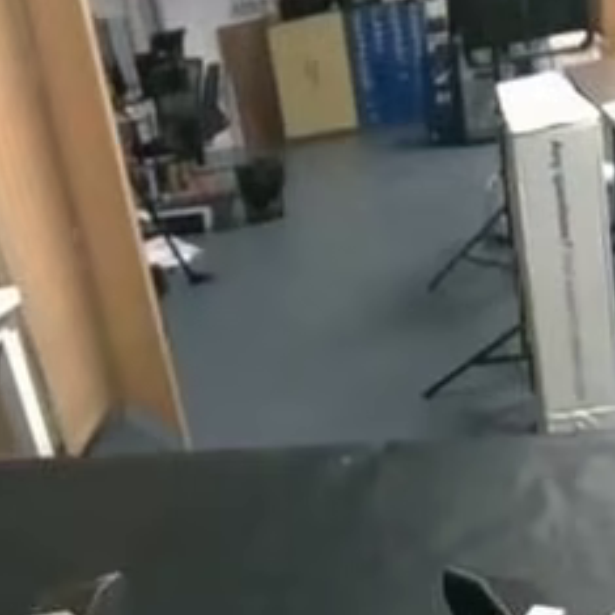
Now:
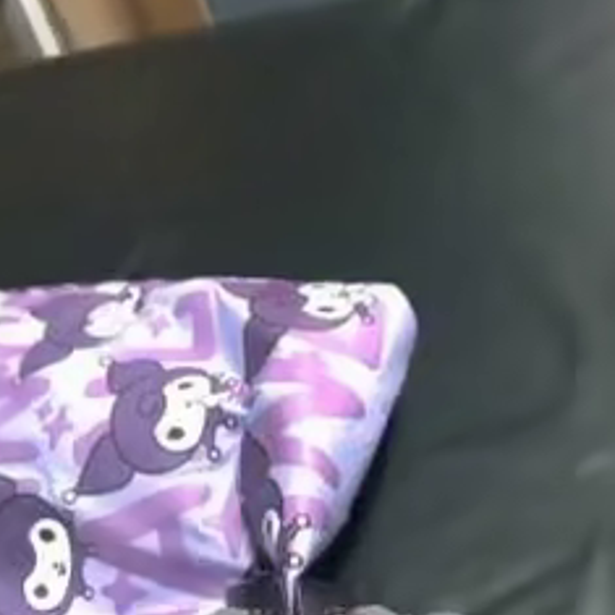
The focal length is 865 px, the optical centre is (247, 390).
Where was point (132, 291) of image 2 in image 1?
out of view
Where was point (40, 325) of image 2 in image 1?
out of view
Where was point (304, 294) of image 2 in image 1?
out of view
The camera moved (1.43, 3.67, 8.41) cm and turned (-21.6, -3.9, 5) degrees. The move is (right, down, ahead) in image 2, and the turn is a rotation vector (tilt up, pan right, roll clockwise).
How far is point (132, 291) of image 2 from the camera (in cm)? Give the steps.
In image 1: out of view, so can't triangulate
Estimated depth ≈ 28.9 cm
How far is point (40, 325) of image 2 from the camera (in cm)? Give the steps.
In image 1: out of view, so can't triangulate
Estimated depth ≈ 28.1 cm
